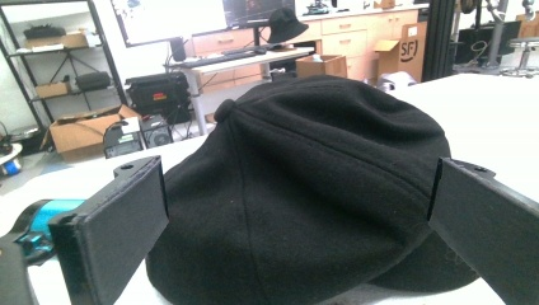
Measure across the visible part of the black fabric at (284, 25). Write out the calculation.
Actual span ≈ 23.6 cm
Endpoints: (270, 25), (308, 25)
Span in pixels = 308 − 270 = 38 px
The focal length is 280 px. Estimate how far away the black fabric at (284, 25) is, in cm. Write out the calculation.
Depth = focal length × actual span / span in pixels = 280 × 23.6 / 38 = 173.9 cm
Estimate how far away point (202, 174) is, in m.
0.17
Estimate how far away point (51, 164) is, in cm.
220.6
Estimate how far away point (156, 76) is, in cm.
265.6
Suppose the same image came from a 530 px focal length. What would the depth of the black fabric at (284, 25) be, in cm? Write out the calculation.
Depth = focal length × actual span / span in pixels = 530 × 23.6 / 38 = 329.2 cm
